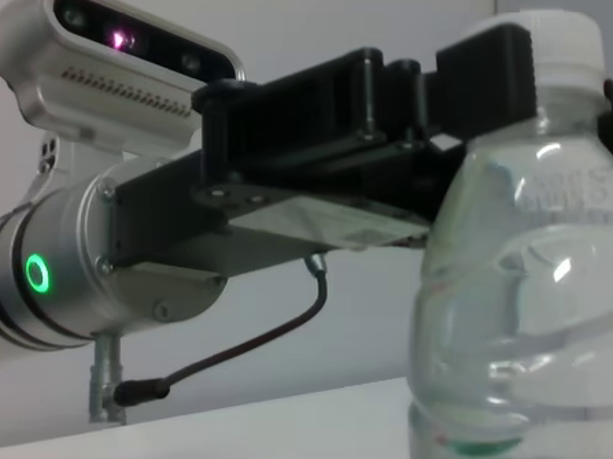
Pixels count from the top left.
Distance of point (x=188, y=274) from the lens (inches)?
Close to 9.5 inches.
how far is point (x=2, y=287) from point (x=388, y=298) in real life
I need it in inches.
roughly 21.6 inches
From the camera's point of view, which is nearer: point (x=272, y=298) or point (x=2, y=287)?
The closer one is point (x=2, y=287).
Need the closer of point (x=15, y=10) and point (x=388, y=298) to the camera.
Point (x=15, y=10).
